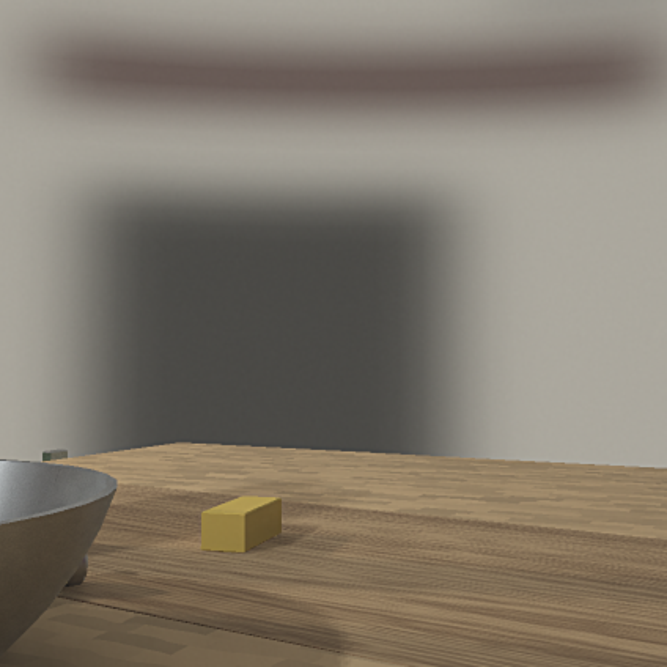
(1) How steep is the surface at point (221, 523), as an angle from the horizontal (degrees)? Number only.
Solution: 90
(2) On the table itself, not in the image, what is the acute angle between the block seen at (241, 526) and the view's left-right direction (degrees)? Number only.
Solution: 74
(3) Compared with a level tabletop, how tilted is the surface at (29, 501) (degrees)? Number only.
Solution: 65
